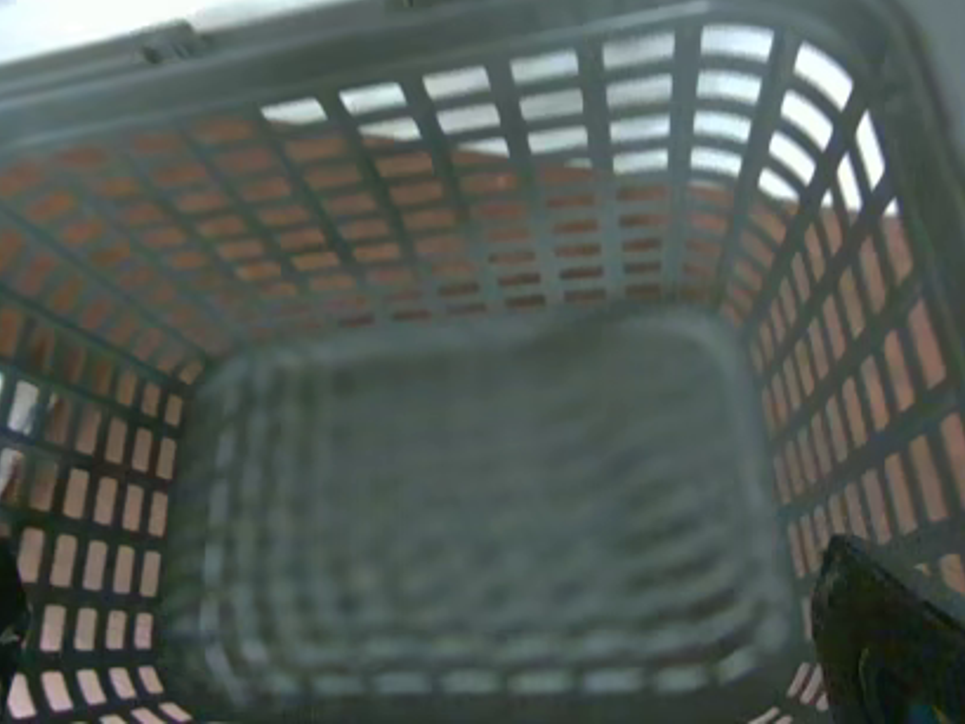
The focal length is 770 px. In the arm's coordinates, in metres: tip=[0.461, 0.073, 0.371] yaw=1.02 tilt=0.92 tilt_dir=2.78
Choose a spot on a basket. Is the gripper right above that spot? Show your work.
Basket: pixel (418, 312)
Going straight down, the gripper lands at: (587, 661)
Gap right in the picture ≈ -0.089 m
Gap up in the picture ≈ 0.201 m
Picture right, in the arm's axes = (cos(yaw), sin(yaw)) = (cos(1.02), sin(1.02)) = (0.523, 0.852)
Picture up, in the arm's axes = (-sin(yaw), cos(yaw)) = (-0.852, 0.523)
Move = gap right · picture right + gap up · picture up = -0.089 · (0.523, 0.852) + 0.201 · (-0.852, 0.523) = (-0.218, 0.029) m
Goal = tip + move = (0.461, 0.073) + (-0.218, 0.029) = (0.243, 0.102) m
Distance to move = √((-0.218)² + 0.029²) = 0.220 m
Lined up (within 0.02 m)? 0.220 ≥ 0.02, so no
